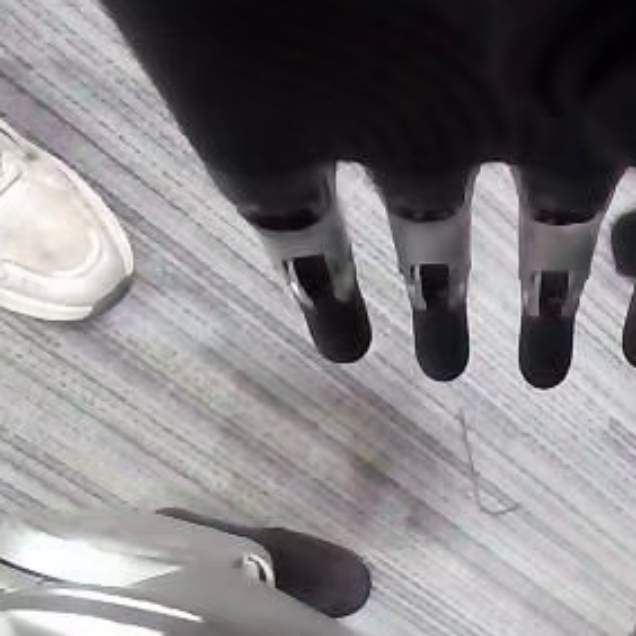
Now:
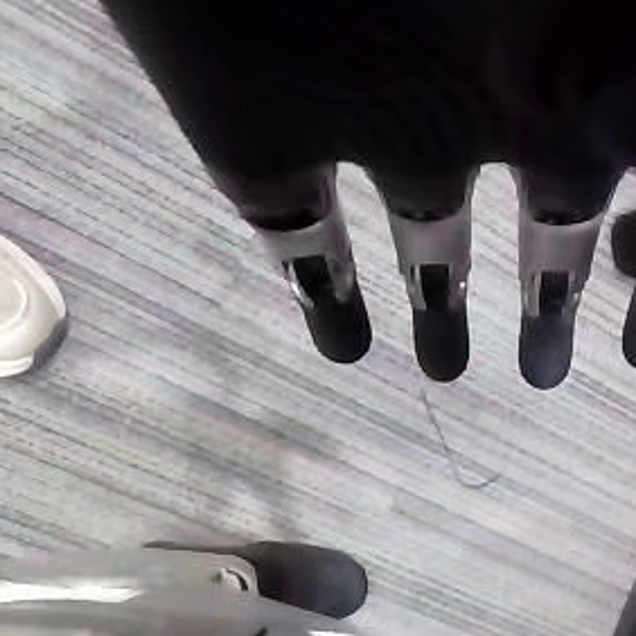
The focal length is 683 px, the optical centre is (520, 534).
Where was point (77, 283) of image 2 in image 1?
[149, 243]
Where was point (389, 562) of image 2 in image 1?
[394, 570]
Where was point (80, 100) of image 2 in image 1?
hidden
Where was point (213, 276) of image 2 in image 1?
hidden
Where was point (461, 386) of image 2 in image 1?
[499, 413]
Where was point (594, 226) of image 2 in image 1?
on the gripper
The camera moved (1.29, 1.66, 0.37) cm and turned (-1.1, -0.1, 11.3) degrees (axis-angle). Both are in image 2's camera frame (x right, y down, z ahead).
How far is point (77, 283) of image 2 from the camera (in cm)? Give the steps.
Match in image 1: (149, 243)
Lens distortion: small
With the camera's turn undone = (149, 243) rotated by (1.1, 0.1, -11.3) degrees = (96, 307)
Shift in y = 307 - 283 = 24 px
Pixels from centre = 307 - 534 = -227 px
Depth = (focal length * move down - pixels from centre * move ahead) / shift = (683 * 1.66 - (-227) * 0.37) / 24 = (1133.78 - (-83.99)) / 24 = 1217.77 / 24 = 50.7 cm
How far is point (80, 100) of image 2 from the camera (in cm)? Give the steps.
Match in image 1: hidden, so can't triangulate
Depth by eye ≈ 50.1 cm
